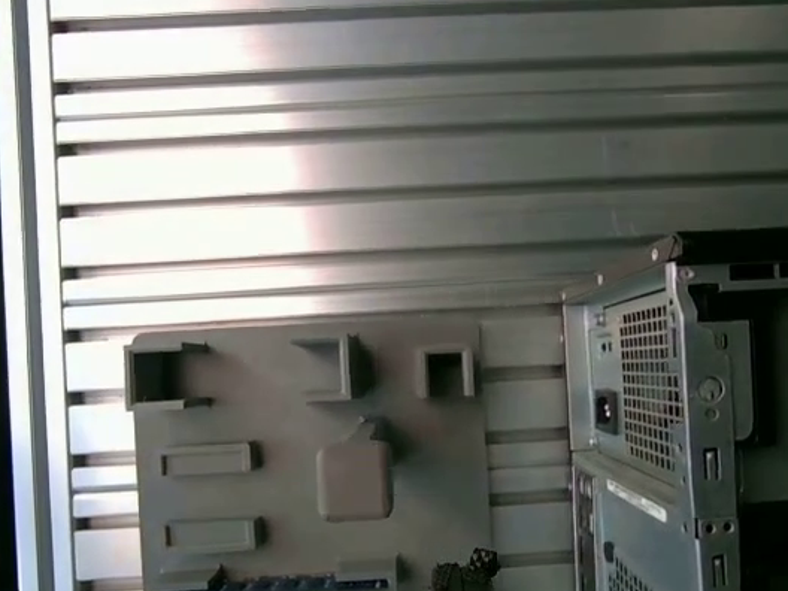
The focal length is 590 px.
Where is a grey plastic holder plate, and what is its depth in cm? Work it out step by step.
Location: (224, 466)
Edges: (141, 500), (487, 478)
Size in pixels = √((487 - 141)² + (500 - 478)²) = 347 px
Physical size ≈ 21.6 cm
Depth = focal length · physical size / size in pixels = 590 · 21.6 / 347 = 36.7 cm
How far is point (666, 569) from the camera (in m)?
0.233
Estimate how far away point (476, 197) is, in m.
0.380
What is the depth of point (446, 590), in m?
0.152
